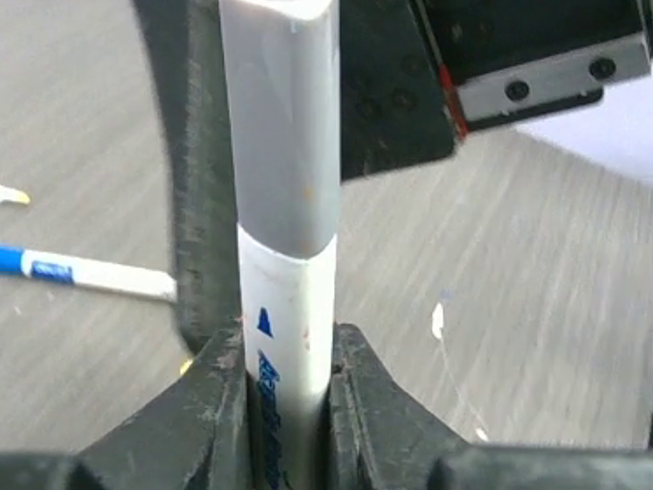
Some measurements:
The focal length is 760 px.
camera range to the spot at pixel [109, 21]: 28.3 inches.
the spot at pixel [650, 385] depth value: 20.5 inches.
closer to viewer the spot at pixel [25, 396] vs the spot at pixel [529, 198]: The spot at pixel [25, 396].
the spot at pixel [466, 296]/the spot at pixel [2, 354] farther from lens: The spot at pixel [466, 296].
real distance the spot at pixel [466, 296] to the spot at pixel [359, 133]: 14.5 inches.
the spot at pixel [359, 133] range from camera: 7.7 inches.
